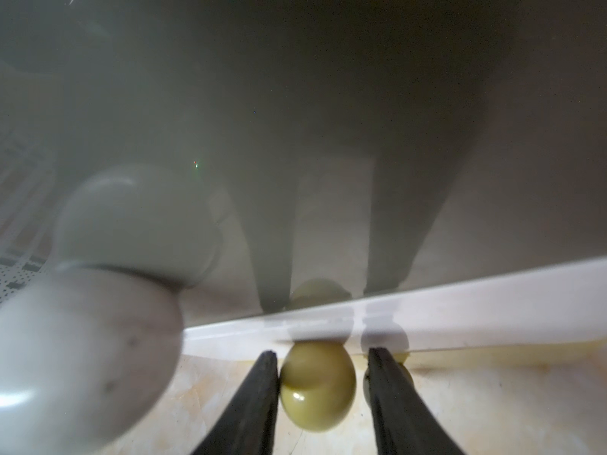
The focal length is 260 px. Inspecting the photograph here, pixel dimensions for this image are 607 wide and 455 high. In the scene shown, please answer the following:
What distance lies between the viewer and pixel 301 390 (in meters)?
0.087

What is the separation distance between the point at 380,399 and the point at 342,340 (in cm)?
2.2

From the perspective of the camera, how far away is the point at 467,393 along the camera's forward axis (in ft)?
0.481

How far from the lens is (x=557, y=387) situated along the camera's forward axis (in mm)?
125

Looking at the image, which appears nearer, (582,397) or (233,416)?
(233,416)

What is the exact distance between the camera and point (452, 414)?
147 millimetres

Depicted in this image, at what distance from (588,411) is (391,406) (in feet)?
0.420

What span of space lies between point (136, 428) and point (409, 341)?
386 mm

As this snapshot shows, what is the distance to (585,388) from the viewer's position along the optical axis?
0.119 meters

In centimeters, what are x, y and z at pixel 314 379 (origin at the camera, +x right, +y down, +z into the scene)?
(0.4, 4.8, 8.6)

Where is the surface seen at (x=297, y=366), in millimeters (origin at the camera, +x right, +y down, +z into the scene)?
(-2, 45, 90)

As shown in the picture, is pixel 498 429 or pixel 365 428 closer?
pixel 498 429

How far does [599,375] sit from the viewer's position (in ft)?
0.385

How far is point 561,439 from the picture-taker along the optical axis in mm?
118

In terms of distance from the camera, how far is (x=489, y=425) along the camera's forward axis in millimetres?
135

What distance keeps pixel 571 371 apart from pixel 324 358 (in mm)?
140

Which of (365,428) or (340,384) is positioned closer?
(340,384)
